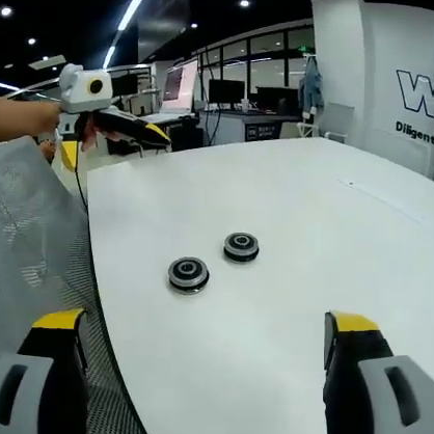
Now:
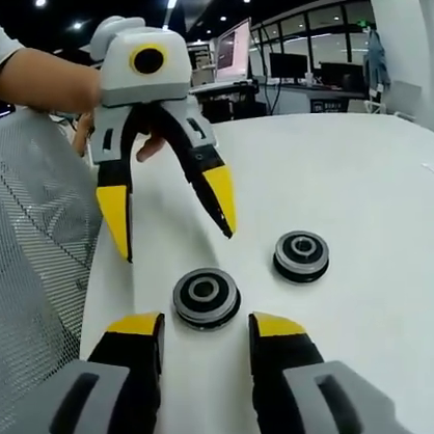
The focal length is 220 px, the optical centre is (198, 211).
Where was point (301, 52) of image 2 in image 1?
[240, 78]
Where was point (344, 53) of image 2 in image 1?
[281, 76]
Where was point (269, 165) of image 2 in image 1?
[212, 190]
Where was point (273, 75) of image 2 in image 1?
[211, 100]
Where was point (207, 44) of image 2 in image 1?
[149, 67]
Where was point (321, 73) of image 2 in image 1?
[257, 97]
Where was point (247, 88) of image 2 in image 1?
[190, 121]
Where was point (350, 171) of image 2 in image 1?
[275, 191]
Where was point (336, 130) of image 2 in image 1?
[266, 157]
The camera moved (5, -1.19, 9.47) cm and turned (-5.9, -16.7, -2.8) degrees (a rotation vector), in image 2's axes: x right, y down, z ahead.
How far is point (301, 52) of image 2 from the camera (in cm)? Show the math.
Same point in image 1: (240, 78)
Lens distortion: too large to triangulate
Depth by eye ≈ 299.5 cm
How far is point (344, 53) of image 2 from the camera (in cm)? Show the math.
Same point in image 1: (281, 76)
Lens distortion: too large to triangulate
Depth by eye ≈ 218.8 cm
